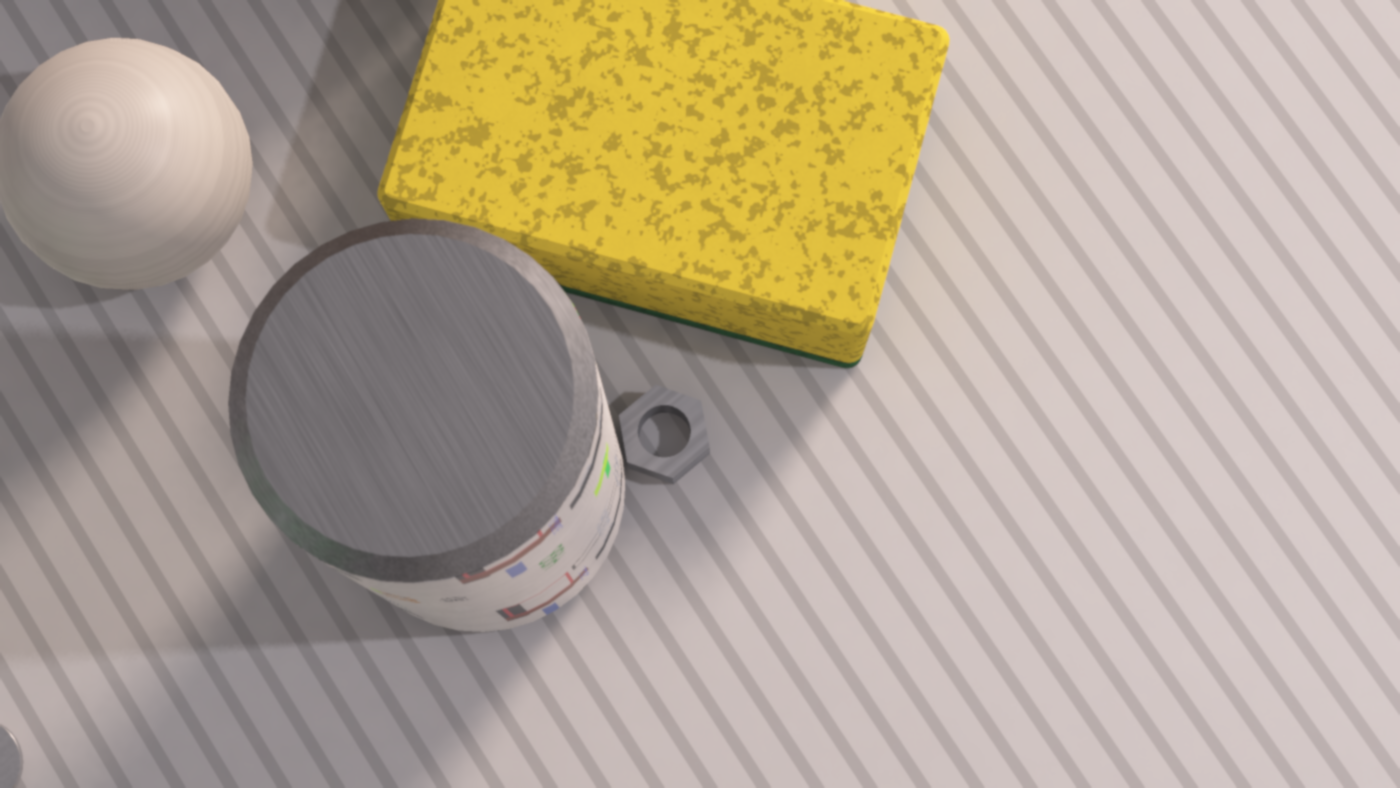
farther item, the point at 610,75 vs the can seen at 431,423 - The point at 610,75
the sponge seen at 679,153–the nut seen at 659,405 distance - 0.06 m
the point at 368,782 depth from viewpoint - 0.47 m
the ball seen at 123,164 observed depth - 0.45 m
